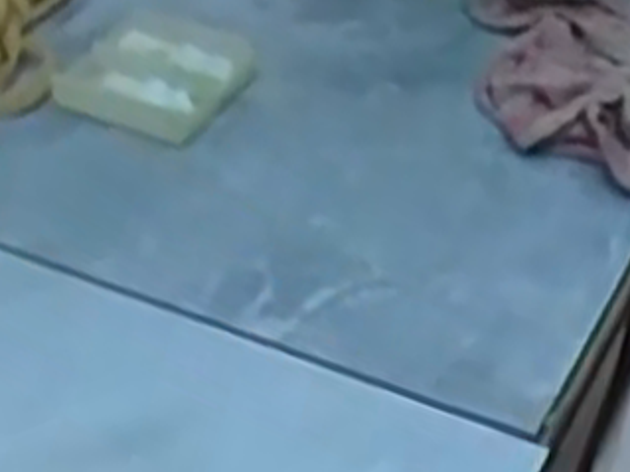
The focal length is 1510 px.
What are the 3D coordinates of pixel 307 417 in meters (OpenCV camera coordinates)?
(-0.003, 0.068, 0.566)

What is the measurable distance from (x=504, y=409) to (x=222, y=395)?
106 mm

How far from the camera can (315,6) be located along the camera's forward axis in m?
0.782

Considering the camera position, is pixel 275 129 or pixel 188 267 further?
pixel 275 129

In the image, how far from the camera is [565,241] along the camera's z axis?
631 mm

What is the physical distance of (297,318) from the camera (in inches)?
23.69

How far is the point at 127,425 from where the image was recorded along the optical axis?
0.565 metres

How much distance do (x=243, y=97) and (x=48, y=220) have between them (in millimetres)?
117

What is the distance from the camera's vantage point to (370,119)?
705 millimetres

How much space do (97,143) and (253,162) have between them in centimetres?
7.0

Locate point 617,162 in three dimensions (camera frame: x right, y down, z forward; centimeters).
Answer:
(13.3, -3.2, 65.6)

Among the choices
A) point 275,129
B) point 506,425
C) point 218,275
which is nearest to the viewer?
point 506,425

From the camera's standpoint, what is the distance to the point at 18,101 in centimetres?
70.6

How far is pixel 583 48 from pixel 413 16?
10.7cm

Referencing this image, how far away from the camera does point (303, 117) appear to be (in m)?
0.704

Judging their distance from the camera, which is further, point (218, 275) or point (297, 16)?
point (297, 16)

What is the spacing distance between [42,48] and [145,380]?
223 mm

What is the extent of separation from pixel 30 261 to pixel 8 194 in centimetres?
4.1

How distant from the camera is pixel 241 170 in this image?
0.670 metres

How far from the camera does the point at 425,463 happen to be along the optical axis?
0.545m

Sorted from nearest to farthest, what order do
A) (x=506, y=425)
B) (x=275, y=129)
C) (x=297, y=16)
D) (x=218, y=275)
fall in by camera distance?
(x=506, y=425), (x=218, y=275), (x=275, y=129), (x=297, y=16)

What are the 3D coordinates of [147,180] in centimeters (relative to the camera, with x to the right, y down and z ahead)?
(-7.2, -2.4, 66.1)

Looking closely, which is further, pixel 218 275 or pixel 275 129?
pixel 275 129
